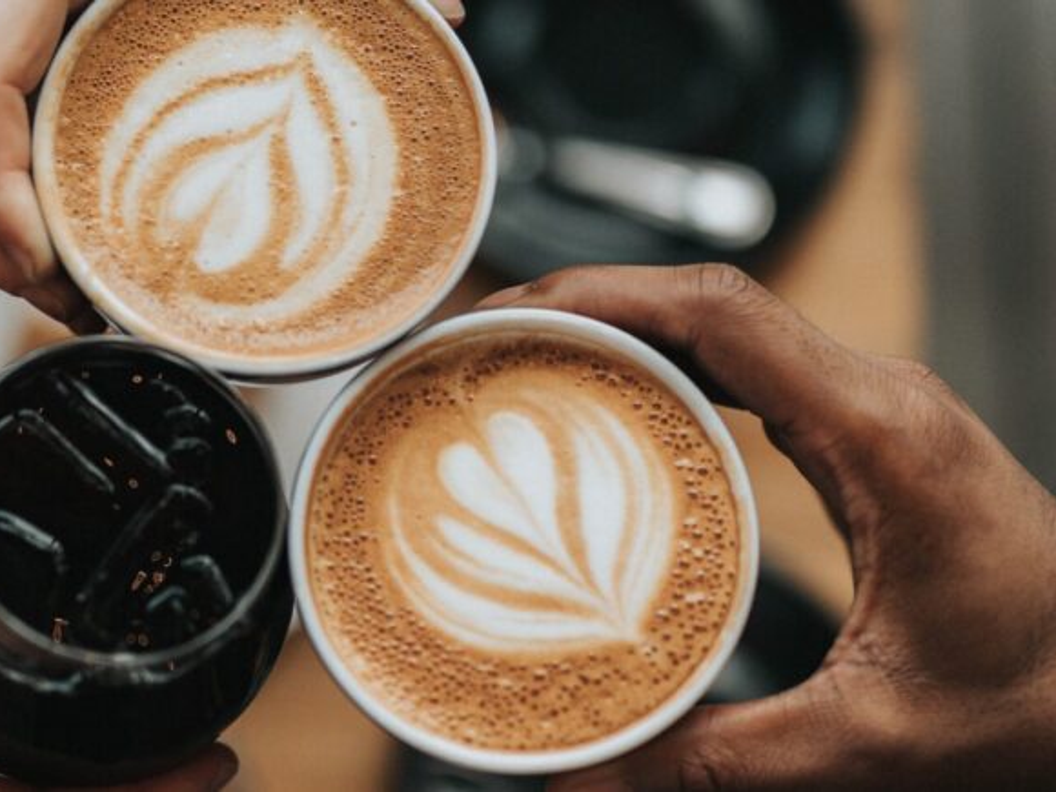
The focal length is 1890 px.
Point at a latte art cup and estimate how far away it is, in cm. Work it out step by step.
Location: (525, 330)
Edges: (508, 308), (538, 774)
Size in the image = √((538 - 508)² + (774 - 308)²) = 467 px
True size ≈ 9.0 cm
Distance = focal length × true size / size in the image = 1890 × 9.0 / 467 = 36.4 cm
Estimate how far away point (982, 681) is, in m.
0.380
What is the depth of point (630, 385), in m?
0.374
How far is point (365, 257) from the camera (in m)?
0.380
